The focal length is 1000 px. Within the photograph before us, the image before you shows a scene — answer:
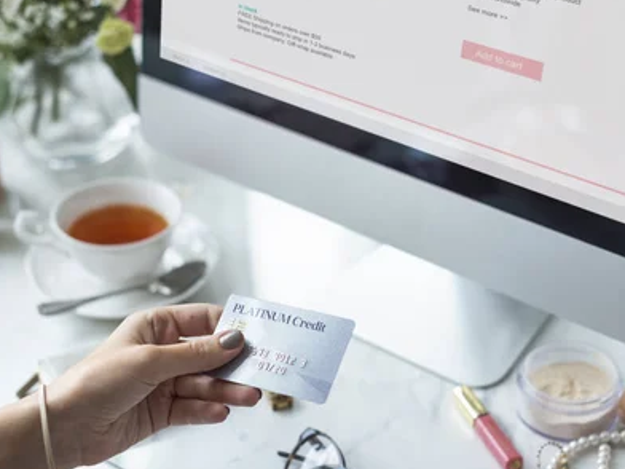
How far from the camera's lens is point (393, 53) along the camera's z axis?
725 mm

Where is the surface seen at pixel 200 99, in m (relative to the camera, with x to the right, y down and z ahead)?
(-0.10, -0.12, 0.87)

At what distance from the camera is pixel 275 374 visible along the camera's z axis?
682 mm

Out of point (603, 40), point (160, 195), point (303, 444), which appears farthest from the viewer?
point (160, 195)

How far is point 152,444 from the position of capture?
80 cm

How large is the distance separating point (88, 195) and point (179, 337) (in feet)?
0.85

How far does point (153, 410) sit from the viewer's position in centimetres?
75

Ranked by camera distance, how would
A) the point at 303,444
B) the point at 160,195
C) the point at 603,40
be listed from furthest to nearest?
the point at 160,195
the point at 303,444
the point at 603,40

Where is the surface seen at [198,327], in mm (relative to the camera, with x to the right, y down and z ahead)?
(-86, 71, 758)

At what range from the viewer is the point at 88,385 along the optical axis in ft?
2.22

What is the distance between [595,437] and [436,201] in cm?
23

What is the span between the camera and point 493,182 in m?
0.73

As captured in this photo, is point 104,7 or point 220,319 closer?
point 220,319

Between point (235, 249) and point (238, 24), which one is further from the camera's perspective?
point (235, 249)

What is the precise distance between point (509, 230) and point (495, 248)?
0.02 meters

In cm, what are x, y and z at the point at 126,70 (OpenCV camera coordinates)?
(-20, -17, 106)

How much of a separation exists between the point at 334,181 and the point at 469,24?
7.8 inches

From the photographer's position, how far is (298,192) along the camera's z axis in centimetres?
86

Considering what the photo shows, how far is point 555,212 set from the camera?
0.71m

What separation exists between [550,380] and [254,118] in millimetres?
331

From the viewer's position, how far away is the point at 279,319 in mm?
710

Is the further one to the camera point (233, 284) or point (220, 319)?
point (233, 284)
